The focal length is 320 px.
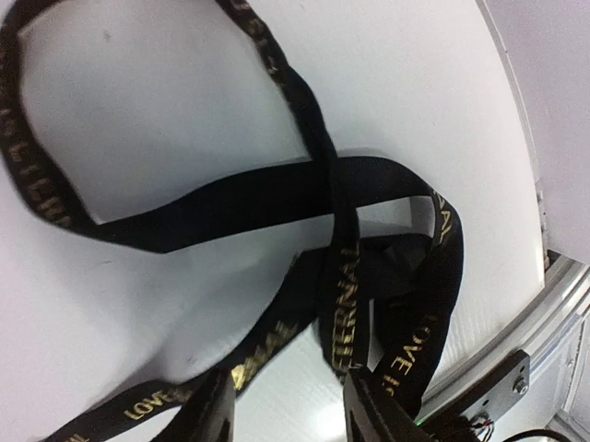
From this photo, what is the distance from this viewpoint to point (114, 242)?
113 millimetres

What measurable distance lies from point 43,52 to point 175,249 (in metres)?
0.101

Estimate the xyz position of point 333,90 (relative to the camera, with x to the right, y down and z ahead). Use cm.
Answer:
(1.8, -5.3, 12.0)

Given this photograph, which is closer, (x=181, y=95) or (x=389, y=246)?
(x=181, y=95)

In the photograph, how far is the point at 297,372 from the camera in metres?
0.153

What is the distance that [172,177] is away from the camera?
0.379 ft

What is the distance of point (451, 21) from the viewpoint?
0.122 m

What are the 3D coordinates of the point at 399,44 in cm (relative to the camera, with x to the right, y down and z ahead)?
(4.9, -7.9, 12.0)

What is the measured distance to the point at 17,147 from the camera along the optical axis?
9.2 cm

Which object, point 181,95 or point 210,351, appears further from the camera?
point 210,351

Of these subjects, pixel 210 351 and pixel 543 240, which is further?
pixel 543 240

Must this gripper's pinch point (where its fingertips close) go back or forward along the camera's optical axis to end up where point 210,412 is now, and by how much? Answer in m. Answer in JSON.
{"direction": "back", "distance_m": 0.023}

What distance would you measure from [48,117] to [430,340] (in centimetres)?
19.7

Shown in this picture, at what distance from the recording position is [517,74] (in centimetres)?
13.9

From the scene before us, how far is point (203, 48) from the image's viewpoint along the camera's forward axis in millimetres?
105

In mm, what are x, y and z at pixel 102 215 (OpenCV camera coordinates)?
(-74, -3, 112)

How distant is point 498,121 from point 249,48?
135mm

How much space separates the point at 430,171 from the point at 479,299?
97 millimetres

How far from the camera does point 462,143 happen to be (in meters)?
0.140

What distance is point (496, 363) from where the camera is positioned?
18.7 centimetres

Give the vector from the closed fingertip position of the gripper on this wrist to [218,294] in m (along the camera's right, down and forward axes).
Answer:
(-0.032, -0.020, 0.038)

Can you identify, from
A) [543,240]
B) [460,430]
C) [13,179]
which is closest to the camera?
[13,179]

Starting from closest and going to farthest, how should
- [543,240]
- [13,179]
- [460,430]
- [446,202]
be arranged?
[13,179]
[446,202]
[460,430]
[543,240]

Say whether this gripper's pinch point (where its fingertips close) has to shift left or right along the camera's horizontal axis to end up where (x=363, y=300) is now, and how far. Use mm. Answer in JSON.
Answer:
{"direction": "right", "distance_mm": 30}

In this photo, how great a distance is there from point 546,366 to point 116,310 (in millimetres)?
350

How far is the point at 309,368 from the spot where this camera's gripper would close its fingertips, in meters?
0.067

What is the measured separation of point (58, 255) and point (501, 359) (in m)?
0.286
